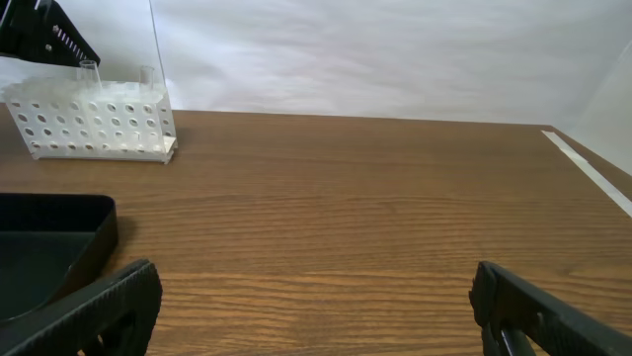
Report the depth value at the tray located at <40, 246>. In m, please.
around 0.303 m
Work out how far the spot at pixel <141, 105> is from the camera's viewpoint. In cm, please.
around 40.3 cm
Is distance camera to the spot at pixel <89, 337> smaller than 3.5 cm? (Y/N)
N
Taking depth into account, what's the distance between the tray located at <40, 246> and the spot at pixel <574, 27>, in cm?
around 83.6 cm
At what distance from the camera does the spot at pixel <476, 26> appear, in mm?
around 552 mm
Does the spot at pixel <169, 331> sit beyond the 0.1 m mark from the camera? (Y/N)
Y
